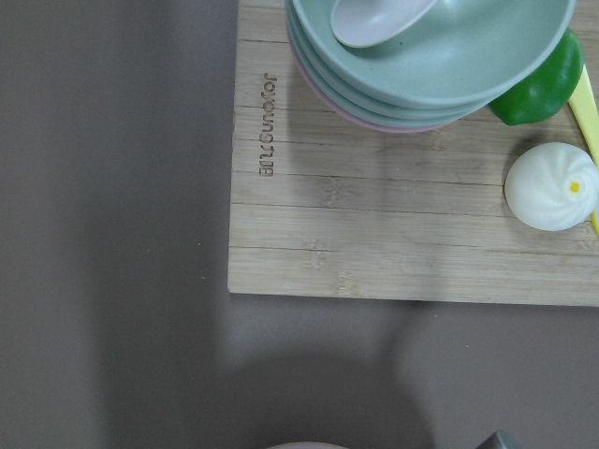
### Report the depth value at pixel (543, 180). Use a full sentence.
Measured from the camera, pixel (543, 180) is 28.2 cm away.

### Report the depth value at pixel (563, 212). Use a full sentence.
Measured from the camera, pixel (563, 212) is 28.3 cm away.

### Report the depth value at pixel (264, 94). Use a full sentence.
Measured from the camera, pixel (264, 94) is 30.0 cm away.

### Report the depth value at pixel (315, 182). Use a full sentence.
Measured from the camera, pixel (315, 182) is 30.5 cm away.

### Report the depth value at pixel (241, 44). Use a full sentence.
Measured from the camera, pixel (241, 44) is 29.7 cm away.

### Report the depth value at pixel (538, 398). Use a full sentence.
Measured from the camera, pixel (538, 398) is 33.9 cm away.

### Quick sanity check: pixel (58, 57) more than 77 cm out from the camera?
nope

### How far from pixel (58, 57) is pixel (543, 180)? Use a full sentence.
distance from pixel (543, 180) to pixel (58, 57) is roughly 34.5 cm

